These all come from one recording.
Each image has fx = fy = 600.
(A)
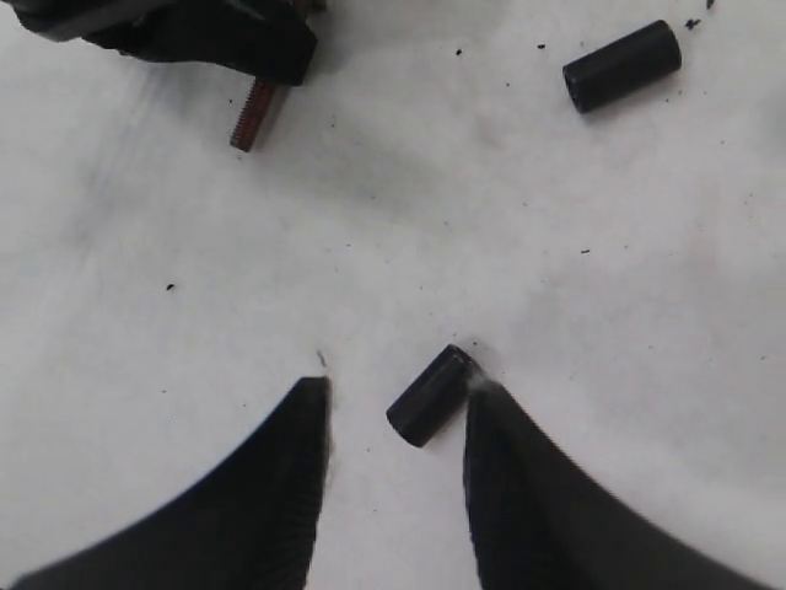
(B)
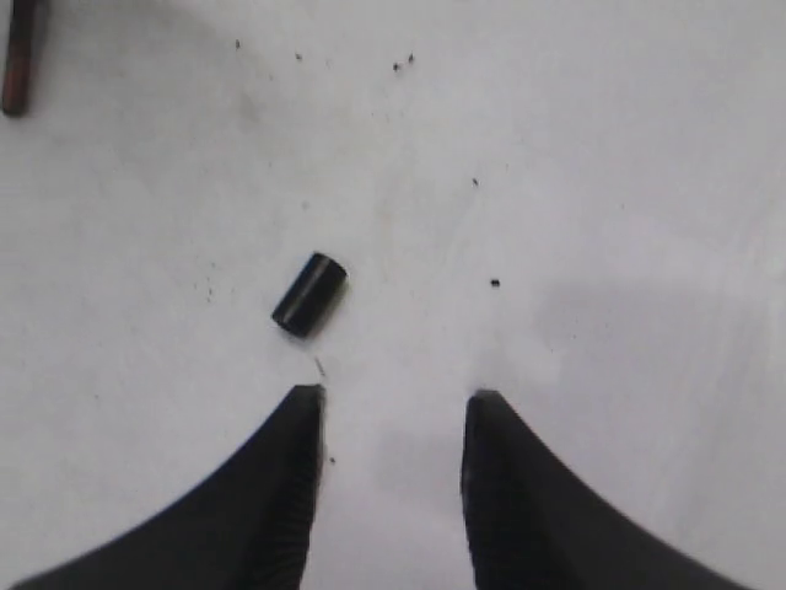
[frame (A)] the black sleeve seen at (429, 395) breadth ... 1.7 cm
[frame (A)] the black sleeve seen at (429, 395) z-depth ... 20.3 cm
